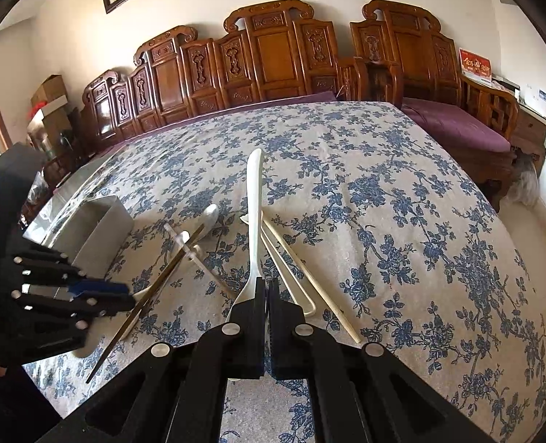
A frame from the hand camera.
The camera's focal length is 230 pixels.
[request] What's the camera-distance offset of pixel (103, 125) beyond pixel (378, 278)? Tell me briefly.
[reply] With pixel (378, 278) set to zero depth, pixel (103, 125) sits at 1.175 metres.
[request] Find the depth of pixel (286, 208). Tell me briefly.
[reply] The estimated depth of pixel (286, 208) from the camera is 0.269 metres.
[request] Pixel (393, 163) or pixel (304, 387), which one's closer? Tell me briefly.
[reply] Measured from the camera, the closer of pixel (304, 387) and pixel (393, 163) is pixel (304, 387).
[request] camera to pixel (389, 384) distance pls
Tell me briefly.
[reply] Looking through the camera, pixel (389, 384) is about 0.047 metres away.
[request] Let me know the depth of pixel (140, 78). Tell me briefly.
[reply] Measured from the camera, pixel (140, 78) is 1.139 metres away.
